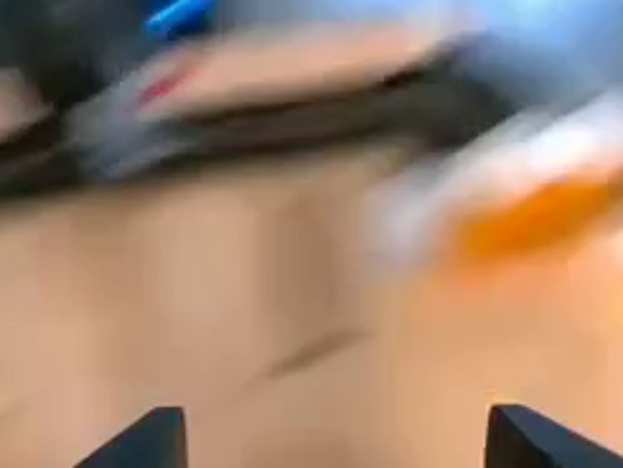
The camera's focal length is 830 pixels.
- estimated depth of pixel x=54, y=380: 22.8 inches
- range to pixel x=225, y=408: 22.3 inches
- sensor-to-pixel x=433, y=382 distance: 22.9 inches
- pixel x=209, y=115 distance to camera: 30.0 inches
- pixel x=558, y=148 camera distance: 17.5 inches
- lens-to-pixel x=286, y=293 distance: 25.1 inches
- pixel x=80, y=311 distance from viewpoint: 24.6 inches
